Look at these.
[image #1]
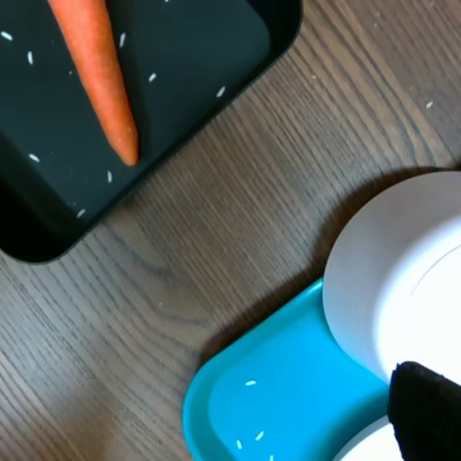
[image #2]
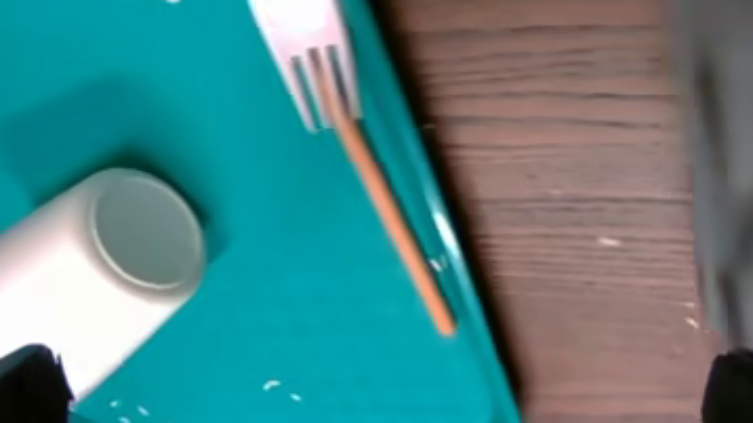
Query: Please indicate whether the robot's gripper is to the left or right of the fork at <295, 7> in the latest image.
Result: Right
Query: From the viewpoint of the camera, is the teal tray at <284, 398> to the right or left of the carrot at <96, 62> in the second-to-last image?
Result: Right
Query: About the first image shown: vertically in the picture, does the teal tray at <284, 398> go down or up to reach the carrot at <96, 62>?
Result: Up
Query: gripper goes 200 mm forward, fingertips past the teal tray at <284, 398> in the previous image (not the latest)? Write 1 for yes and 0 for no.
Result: 1
